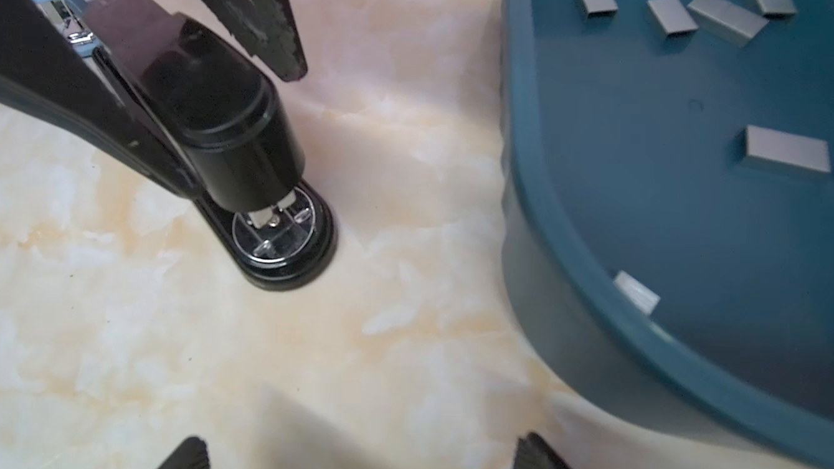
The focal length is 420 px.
Q: Imagine walking toward the camera from a point far beyond both objects along its line of sight. Which would you reach first, the flat grey metal staples at (724, 17) or the black plastic stapler at (217, 91)?
A: the flat grey metal staples
Q: Which side of the black plastic stapler at (217, 91), left or right in the camera view, faces away from the flat grey metal staples at (724, 17)?
A: left
Q: In a re-render with exponential distance fog, which would show weaker contrast, the flat grey metal staples at (724, 17) or the black plastic stapler at (217, 91)?
A: the flat grey metal staples
Q: Quick one, camera's view: which side of the flat grey metal staples at (724, 17) is farther from the gripper, right or left?
A: right
